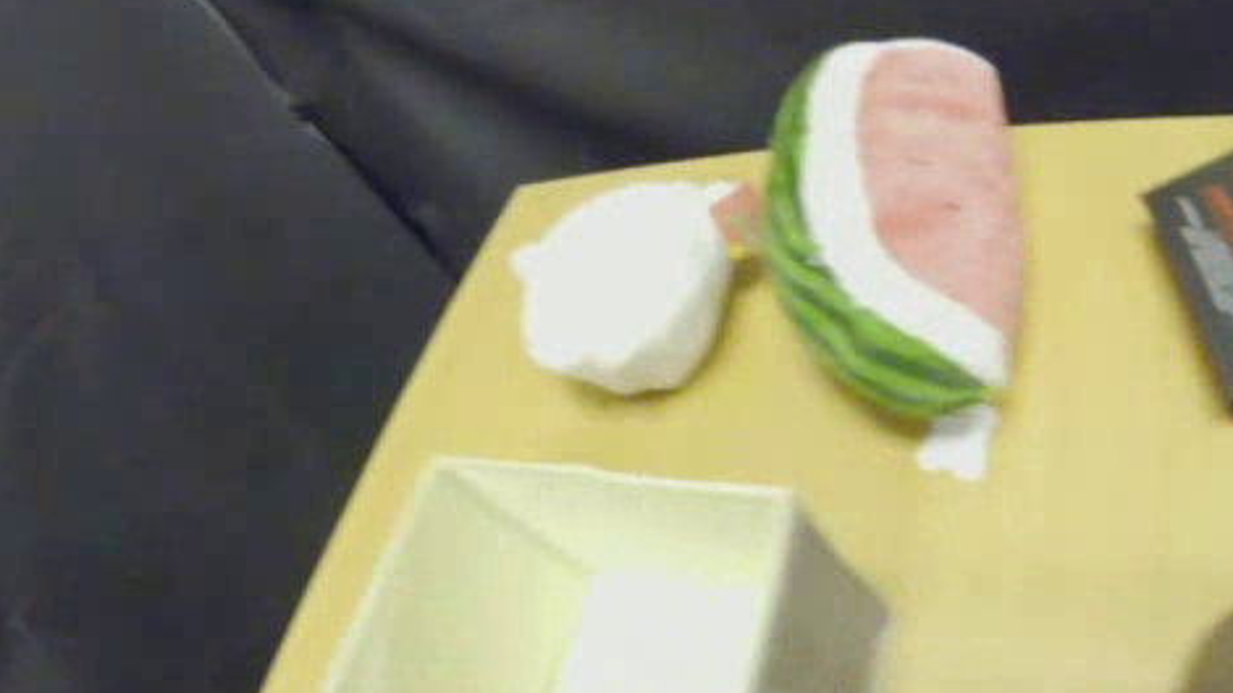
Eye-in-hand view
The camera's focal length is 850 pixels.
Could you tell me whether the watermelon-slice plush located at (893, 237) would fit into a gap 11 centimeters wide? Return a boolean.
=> False
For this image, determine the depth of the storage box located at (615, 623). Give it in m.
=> 0.46 meters
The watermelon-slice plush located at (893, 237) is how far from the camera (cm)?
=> 43 centimeters
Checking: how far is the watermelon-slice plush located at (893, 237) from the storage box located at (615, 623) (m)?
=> 0.28 meters
